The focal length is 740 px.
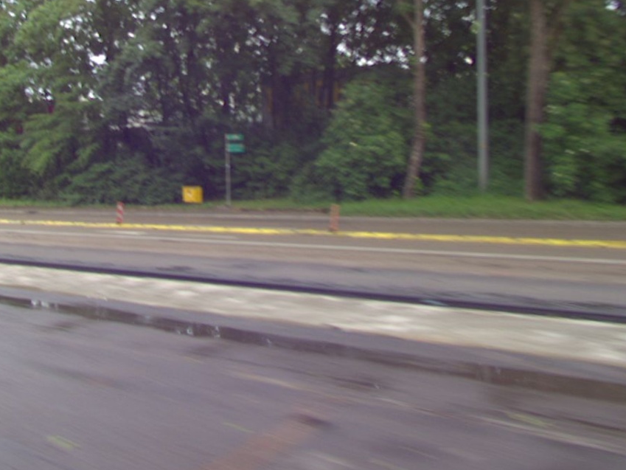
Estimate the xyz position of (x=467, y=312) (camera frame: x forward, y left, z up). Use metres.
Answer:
(8.57, -1.59, -0.79)

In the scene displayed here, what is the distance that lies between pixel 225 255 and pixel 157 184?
60.9ft

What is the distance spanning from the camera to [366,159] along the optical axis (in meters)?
26.1

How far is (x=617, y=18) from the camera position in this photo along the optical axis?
23.7 metres

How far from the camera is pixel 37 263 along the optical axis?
12.6 metres

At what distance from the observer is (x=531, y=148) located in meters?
23.4

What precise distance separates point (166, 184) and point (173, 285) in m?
21.6

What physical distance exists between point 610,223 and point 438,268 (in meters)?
10.7

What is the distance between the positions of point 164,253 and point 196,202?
54.1 feet

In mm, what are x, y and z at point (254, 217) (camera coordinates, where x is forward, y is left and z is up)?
(26619, 2111, 607)

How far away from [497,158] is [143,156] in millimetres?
16271

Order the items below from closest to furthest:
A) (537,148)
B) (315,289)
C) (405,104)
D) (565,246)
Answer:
(315,289), (565,246), (537,148), (405,104)

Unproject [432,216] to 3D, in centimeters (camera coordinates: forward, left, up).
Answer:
(2376, -347, 58)

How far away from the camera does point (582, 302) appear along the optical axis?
8850 mm

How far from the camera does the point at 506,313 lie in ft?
28.0

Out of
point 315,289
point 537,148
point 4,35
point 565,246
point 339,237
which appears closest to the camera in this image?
point 315,289

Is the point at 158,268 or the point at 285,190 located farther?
the point at 285,190

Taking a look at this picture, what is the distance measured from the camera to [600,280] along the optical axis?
34.5 ft

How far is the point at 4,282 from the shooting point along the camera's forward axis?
1107cm

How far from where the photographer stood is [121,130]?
3597 cm

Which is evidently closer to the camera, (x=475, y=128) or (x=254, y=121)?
(x=475, y=128)

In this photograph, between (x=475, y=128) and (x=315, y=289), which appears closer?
(x=315, y=289)

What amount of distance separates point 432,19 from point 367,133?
14.4 ft
